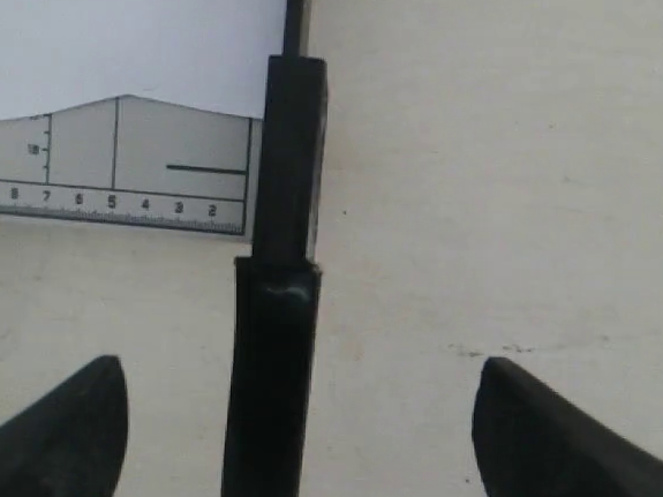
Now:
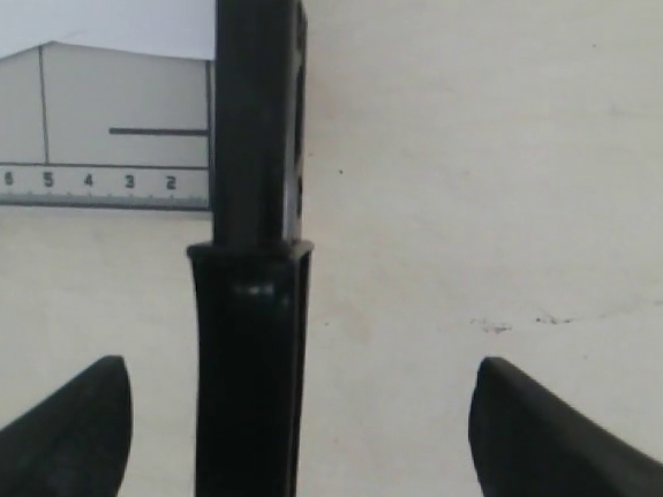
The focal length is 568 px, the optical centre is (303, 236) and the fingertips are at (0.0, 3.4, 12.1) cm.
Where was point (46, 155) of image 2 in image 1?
[113, 182]
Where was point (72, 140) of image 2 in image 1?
[135, 171]
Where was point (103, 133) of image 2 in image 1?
[161, 168]
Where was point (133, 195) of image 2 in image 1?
[180, 219]
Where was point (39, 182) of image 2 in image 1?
[104, 204]
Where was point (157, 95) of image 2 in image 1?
[208, 141]
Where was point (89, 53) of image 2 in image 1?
[157, 106]
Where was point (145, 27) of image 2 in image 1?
[204, 89]
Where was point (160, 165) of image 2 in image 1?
[205, 196]
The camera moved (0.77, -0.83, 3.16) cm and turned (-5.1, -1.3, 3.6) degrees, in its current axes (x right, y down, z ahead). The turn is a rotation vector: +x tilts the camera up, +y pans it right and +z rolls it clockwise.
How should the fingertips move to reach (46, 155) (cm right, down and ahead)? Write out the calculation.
In image 1: (113, 182)
Lens distortion: small
With the camera's turn undone = (113, 182) rotated by (5.1, 1.3, -3.6) degrees = (121, 143)
Disparity in x = 121 - 46 = 75 px
Pixels from centre = 121 - 303 = -182 px
Depth = (focal length × move right - pixels from centre × move ahead) / disparity = (568 × 0.77 - (-182) × 3.16) / 75 = (437.36 - (-575.12)) / 75 = 1012.48 / 75 = 13.5 cm
Right of the camera = (x - centre x) × depth / focal length = (46 - 303) × 13.5 / 568 = -6.1 cm
Down from the camera = (y - centre y) × depth / focal length = (155 - 236) × 13.5 / 568 = -1.9 cm
From the fingertips = (right, down, depth) - fingertips = (-6.1, -1.9, 13.5) - (0.0, 3.4, 12.1) = (-6.1, -5.3, 1.4) cm
If I closed now, would that point be between the fingertips? no
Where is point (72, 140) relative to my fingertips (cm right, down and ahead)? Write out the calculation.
In image 1: (135, 171)
Lens distortion: small
With the camera's turn undone = (135, 171) rotated by (5.1, 1.3, -3.6) degrees = (141, 130)
Disparity in x = 141 - 72 = 69 px
Pixels from centre = 141 - 303 = -162 px
Depth = (focal length × move right - pixels from centre × move ahead) / disparity = (568 × 0.77 - (-162) × 3.16) / 69 = (437.36 - (-511.92)) / 69 = 949.28 / 69 = 13.8 cm
Right of the camera = (x - centre x) × depth / focal length = (72 - 303) × 13.8 / 568 = -5.6 cm
Down from the camera = (y - centre y) × depth / focal length = (140 - 236) × 13.8 / 568 = -2.3 cm
From the fingertips = (right, down, depth) - fingertips = (-5.6, -2.3, 13.8) - (0.0, 3.4, 12.1) = (-5.6, -5.7, 1.7) cm
If I closed now, would that point be between the fingertips? no
